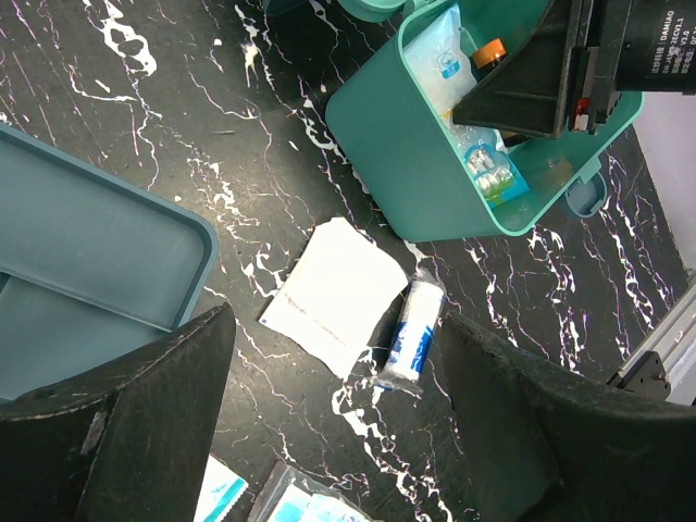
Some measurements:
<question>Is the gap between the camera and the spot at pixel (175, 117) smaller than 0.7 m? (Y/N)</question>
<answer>Y</answer>
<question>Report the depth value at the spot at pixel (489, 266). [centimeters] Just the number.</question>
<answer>43.9</answer>
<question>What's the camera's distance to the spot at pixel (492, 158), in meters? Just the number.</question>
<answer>0.330</answer>
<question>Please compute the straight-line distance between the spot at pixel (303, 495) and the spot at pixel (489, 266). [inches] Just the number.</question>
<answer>10.9</answer>
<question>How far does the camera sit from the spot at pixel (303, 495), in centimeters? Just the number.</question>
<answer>33.8</answer>
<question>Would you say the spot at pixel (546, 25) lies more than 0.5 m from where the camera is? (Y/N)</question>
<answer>N</answer>
